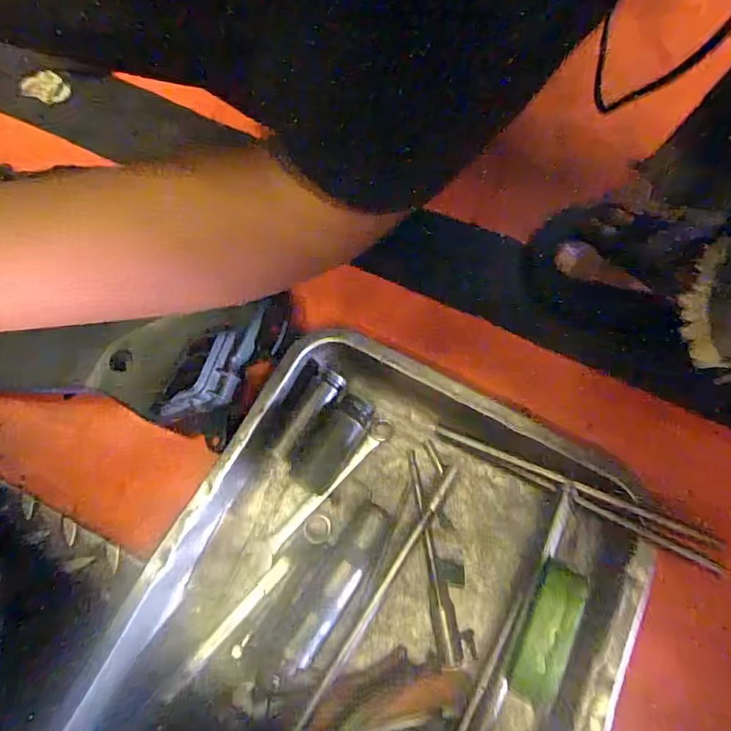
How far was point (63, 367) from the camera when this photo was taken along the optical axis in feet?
1.224

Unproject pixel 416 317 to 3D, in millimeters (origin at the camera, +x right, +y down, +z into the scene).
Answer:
(49, -45, 462)

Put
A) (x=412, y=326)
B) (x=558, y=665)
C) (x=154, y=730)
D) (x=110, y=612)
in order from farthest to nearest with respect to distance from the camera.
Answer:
(x=412, y=326)
(x=110, y=612)
(x=154, y=730)
(x=558, y=665)

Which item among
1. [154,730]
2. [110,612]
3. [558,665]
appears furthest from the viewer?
[110,612]

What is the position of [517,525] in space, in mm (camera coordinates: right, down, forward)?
(117, 124, 376)

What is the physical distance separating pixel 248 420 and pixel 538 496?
229mm

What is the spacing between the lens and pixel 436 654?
353mm

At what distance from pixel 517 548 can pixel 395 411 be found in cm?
13.9

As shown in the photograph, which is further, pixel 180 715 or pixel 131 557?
pixel 131 557

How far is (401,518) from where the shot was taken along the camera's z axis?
380 millimetres

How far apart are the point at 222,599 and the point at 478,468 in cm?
21.7

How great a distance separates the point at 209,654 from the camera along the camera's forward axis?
0.350m

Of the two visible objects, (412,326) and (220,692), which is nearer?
(220,692)

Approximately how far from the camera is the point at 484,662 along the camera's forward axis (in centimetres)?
34.6

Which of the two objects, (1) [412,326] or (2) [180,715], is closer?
(2) [180,715]

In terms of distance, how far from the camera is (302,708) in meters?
0.332

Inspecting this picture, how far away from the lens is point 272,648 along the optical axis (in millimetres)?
347

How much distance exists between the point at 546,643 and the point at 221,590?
8.92 inches

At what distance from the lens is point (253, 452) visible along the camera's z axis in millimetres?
383

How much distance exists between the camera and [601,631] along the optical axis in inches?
12.56

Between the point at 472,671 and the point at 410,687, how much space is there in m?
0.045

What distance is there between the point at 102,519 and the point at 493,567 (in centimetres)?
30.8

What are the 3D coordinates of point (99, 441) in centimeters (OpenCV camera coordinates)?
(-22.3, 6.4, 41.1)
